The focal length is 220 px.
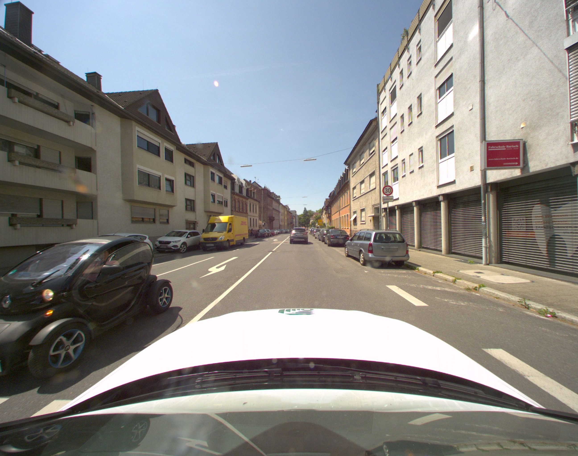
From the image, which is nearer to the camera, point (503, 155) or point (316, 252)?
point (503, 155)

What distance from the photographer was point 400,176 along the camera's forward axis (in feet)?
45.5

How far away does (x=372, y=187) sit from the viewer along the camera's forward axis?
19.2 metres

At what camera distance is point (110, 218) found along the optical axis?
14415 millimetres

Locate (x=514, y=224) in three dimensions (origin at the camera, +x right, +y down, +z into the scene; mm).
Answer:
(7038, -69, 6865)

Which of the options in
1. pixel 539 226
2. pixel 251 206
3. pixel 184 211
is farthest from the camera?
pixel 251 206

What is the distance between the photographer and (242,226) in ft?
66.8

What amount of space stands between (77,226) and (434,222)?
19.3 metres

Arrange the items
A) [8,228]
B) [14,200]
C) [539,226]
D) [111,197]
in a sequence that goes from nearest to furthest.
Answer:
1. [539,226]
2. [8,228]
3. [14,200]
4. [111,197]

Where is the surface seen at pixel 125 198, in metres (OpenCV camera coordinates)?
(-11.88, -1.96, 15.34)

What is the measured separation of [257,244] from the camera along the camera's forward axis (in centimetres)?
2057

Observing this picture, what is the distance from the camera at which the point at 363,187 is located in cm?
2320

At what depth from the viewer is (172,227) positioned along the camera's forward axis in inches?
818

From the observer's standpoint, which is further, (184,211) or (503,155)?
(184,211)

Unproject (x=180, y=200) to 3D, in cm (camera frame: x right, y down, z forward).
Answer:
(-1151, -261, 2203)

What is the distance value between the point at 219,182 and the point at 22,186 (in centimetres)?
2087

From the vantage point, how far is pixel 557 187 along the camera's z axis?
5.65m

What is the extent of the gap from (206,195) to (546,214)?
27.7 meters

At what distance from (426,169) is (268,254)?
30.6 feet

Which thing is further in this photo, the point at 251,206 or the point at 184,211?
the point at 251,206

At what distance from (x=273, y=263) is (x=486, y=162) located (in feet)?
25.5

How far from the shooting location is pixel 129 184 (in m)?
15.4

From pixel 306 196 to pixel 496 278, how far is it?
1886 inches
